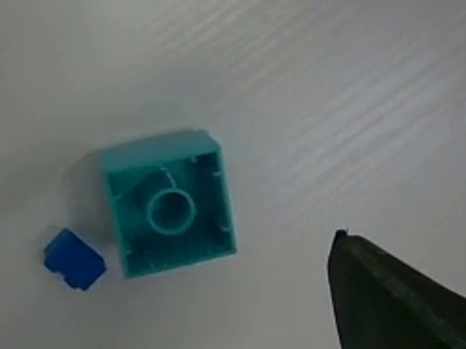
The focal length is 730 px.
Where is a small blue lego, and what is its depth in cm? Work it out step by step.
Pixel: (71, 258)
Edge pixels: (51, 243), (96, 280)
Size in the image = sqrt((96 - 51)**2 + (280 - 243)**2) = 58 px
Physical size ~ 1.7 cm
Depth = focal length * physical size / size in the image = 730 * 1.7 / 58 = 21.4 cm
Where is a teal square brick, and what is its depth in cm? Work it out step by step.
Pixel: (166, 180)
Edge pixels: (155, 136), (184, 264)
Size in the image = sqrt((184 - 155)**2 + (264 - 136)**2) = 131 px
Physical size ~ 3.6 cm
Depth = focal length * physical size / size in the image = 730 * 3.6 / 131 = 20.1 cm
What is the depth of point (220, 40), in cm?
20.7
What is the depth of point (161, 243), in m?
0.200
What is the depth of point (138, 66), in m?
0.205
